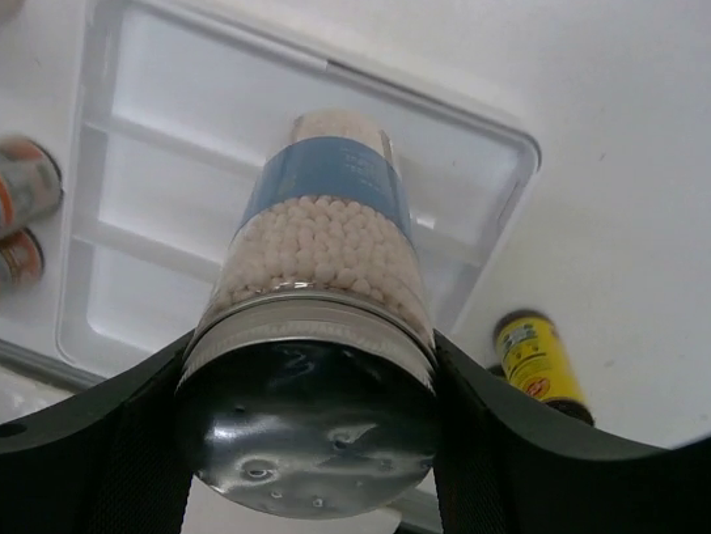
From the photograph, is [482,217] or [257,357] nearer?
[257,357]

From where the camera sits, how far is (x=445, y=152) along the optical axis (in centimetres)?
32.9

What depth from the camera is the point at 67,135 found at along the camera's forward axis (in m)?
0.353

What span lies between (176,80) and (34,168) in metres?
0.116

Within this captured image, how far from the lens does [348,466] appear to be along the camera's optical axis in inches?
4.30

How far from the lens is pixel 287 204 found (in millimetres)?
147

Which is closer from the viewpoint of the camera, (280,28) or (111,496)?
(111,496)

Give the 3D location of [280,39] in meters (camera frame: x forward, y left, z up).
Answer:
(0.275, 0.040, 0.122)

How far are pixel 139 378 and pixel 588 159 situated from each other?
31.0 cm

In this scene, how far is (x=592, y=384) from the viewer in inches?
15.44

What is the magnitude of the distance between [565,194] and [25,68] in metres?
0.368

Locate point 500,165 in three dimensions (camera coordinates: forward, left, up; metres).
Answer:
(0.329, -0.092, 0.064)

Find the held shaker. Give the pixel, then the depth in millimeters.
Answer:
(320, 219), 137 millimeters

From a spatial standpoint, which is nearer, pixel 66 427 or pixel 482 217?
pixel 66 427

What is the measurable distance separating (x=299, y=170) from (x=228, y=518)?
0.432 meters

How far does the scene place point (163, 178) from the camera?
1.153 ft

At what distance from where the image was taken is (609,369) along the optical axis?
0.386m

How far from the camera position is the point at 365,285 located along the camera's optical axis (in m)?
0.116
